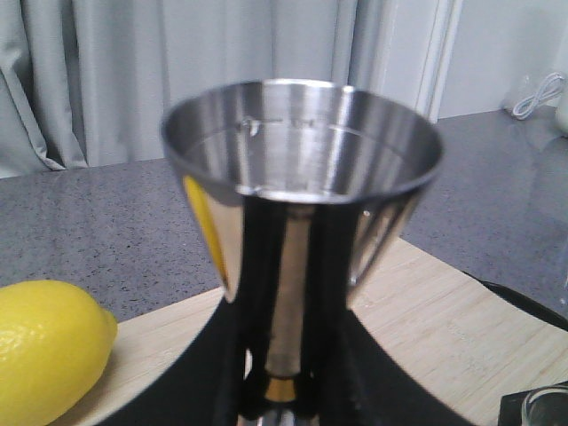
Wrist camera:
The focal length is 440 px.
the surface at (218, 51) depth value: 61.6 cm.
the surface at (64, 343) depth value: 19.6 cm.
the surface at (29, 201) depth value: 46.4 cm.
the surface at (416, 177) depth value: 9.1 cm.
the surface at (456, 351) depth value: 28.3 cm.
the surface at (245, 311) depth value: 8.0 cm.
